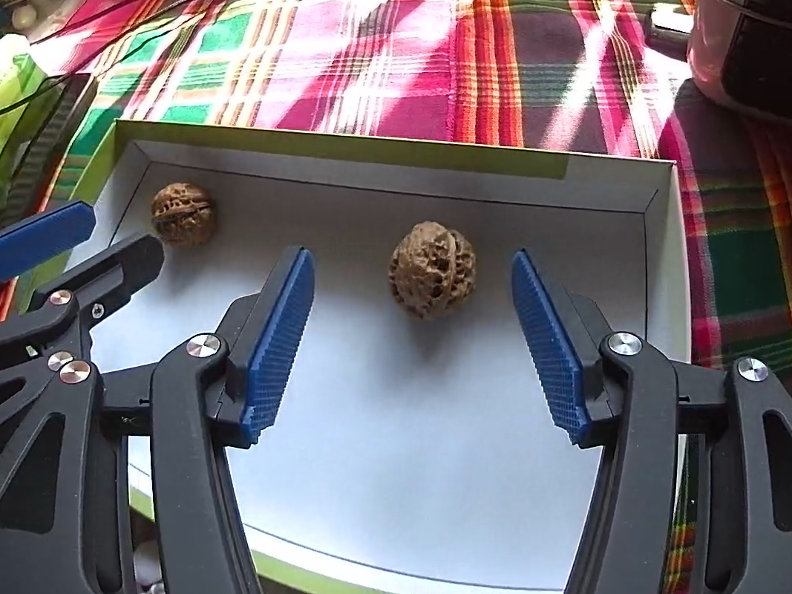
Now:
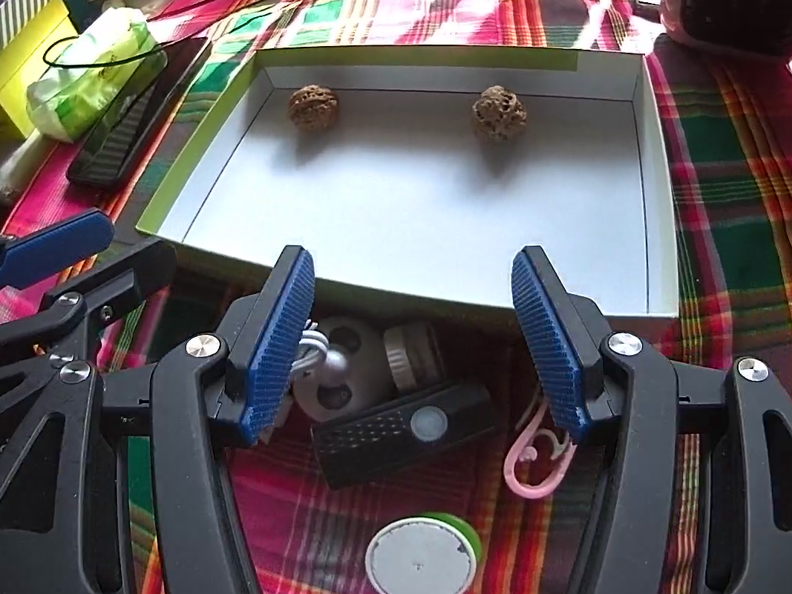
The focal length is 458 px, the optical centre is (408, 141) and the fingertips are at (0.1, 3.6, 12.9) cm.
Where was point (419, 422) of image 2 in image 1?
out of view
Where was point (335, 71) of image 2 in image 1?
[218, 156]
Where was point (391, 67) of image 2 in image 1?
[290, 157]
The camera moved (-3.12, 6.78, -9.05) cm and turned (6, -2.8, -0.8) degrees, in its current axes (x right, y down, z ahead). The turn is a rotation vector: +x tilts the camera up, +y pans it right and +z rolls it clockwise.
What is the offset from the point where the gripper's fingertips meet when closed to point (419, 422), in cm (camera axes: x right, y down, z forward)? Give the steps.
Match in image 1: out of view, so can't triangulate
Depth by eye ≈ 13.5 cm
Right of the camera ≈ 0.4 cm
Down from the camera ≈ 9.6 cm
Offset = (right, down, depth) − fingertips = (0.4, 9.6, 13.5) − (0.1, 3.6, 12.9) = (0.3, 6.0, 0.6) cm
Between the fingers? no
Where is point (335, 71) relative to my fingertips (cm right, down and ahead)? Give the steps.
Match in image 1: (218, 156)
Lens distortion: small
Corrected for the turn = (218, 156) rotated by (-6, 2.8, 0.8) degrees = (242, 201)
Shift in y = 201 − 71 = 130 px
Pixels from centre = 201 − 141 = 60 px
Depth = (focal length × move down − pixels from centre × move ahead) ÷ shift = (458 × 6.78 − 60 × (-9.05)) ÷ 130 = (3105.24 − (-543)) ÷ 130 = 3648.24 ÷ 130 = 28.1 cm
Right of the camera = (x − centre x) × depth ÷ focal length = (335 − 408) × 28.1 ÷ 458 = -4.5 cm
Down from the camera = (y − centre y) × depth ÷ focal length = (71 − 141) × 28.1 ÷ 458 = -4.3 cm
Offset = (right, down, depth) − fingertips = (-4.5, -4.3, 28.1) − (0.1, 3.6, 12.9) = (-4.6, -7.9, 15.2) cm
Between the fingers? no
